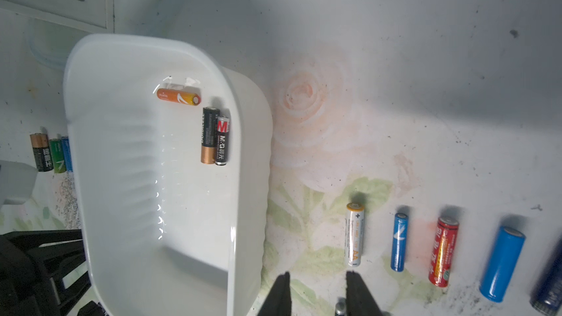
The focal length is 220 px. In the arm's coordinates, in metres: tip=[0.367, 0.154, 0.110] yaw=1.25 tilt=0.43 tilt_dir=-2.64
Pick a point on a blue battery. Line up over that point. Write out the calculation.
Blue battery: at (510, 240)
Where the gripper would land: (312, 281)
Offset right in the picture ~ 0.108 m
Offset up in the picture ~ -0.011 m, ignoring height (the point only appears above the landing spot because of the viewpoint)
Picture right, in the arm's axes = (cos(yaw), sin(yaw)) = (cos(1.25), sin(1.25)) = (0.315, 0.949)
Picture up, in the arm's axes = (-sin(yaw), cos(yaw)) = (-0.949, 0.315)
Move = offset right * picture right + offset up * picture up = 0.108 * (0.315, 0.949) + (-0.011) * (-0.949, 0.315) = (0.044, 0.099) m
Target = tip + move = (0.367, 0.154) + (0.044, 0.099) = (0.411, 0.253) m
Distance to move = sqrt(0.044**2 + 0.099**2) = 0.108 m
Lined up before the move (within 0.02 m)? 0.108 >= 0.02, so no
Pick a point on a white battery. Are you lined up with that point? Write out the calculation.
White battery: at (354, 220)
Where the gripper would land: (312, 281)
Offset right in the picture ~ 0.006 m
Offset up in the picture ~ -0.013 m, ignoring height (the point only appears above the landing spot because of the viewpoint)
Picture right, in the arm's axes = (cos(yaw), sin(yaw)) = (cos(1.25), sin(1.25)) = (0.315, 0.949)
Picture up, in the arm's axes = (-sin(yaw), cos(yaw)) = (-0.949, 0.315)
Move = offset right * picture right + offset up * picture up = 0.006 * (0.315, 0.949) + (-0.013) * (-0.949, 0.315) = (0.014, 0.002) m
Target = tip + move = (0.367, 0.154) + (0.014, 0.002) = (0.381, 0.156) m
Distance to move = sqrt(0.014**2 + 0.002**2) = 0.014 m
Lined up (within 0.02 m)? 0.014 < 0.02, so yes
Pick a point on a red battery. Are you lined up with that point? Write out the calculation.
Red battery: at (446, 232)
Where the gripper would land: (312, 281)
Offset right in the picture ~ 0.071 m
Offset up in the picture ~ -0.011 m, ignoring height (the point only appears above the landing spot because of the viewpoint)
Picture right, in the arm's axes = (cos(yaw), sin(yaw)) = (cos(1.25), sin(1.25)) = (0.315, 0.949)
Picture up, in the arm's axes = (-sin(yaw), cos(yaw)) = (-0.949, 0.315)
Move = offset right * picture right + offset up * picture up = 0.071 * (0.315, 0.949) + (-0.011) * (-0.949, 0.315) = (0.033, 0.064) m
Target = tip + move = (0.367, 0.154) + (0.033, 0.064) = (0.400, 0.218) m
Distance to move = sqrt(0.033**2 + 0.064**2) = 0.072 m
Lined up (within 0.02 m)? 0.072 >= 0.02, so no
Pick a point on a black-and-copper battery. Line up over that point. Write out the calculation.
Black-and-copper battery: at (209, 112)
Where the gripper would land: (312, 281)
Offset right in the picture ~ -0.124 m
Offset up in the picture ~ 0.065 m
Picture right, in the arm's axes = (cos(yaw), sin(yaw)) = (cos(1.25), sin(1.25)) = (0.315, 0.949)
Picture up, in the arm's axes = (-sin(yaw), cos(yaw)) = (-0.949, 0.315)
Move = offset right * picture right + offset up * picture up = -0.124 * (0.315, 0.949) + 0.065 * (-0.949, 0.315) = (-0.101, -0.097) m
Target = tip + move = (0.367, 0.154) + (-0.101, -0.097) = (0.266, 0.057) m
Distance to move = sqrt((-0.101)**2 + (-0.097)**2) = 0.140 m
Lined up before the move (within 0.02 m)? 0.140 >= 0.02, so no
